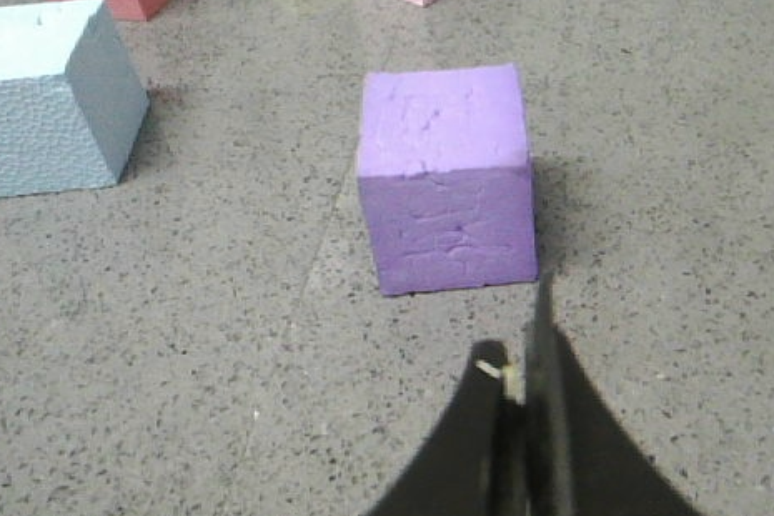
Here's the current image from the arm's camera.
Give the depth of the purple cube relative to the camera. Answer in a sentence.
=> The estimated depth of the purple cube from the camera is 27.1 cm.
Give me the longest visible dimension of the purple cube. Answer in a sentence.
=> Measured along its longest side, the purple cube is about 8.1 cm.
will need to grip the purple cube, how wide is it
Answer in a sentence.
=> The estimated width of the purple cube is 5.7 cm.
